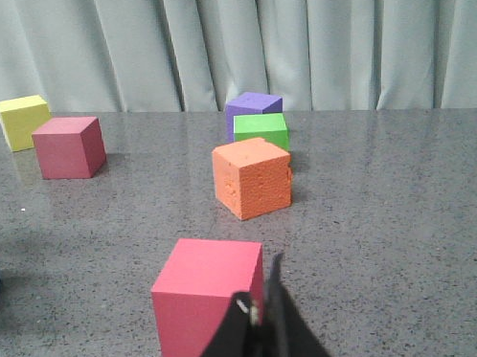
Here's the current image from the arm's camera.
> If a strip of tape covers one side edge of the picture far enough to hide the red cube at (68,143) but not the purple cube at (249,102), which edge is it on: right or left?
left
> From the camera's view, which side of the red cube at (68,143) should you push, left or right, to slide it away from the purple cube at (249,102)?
right
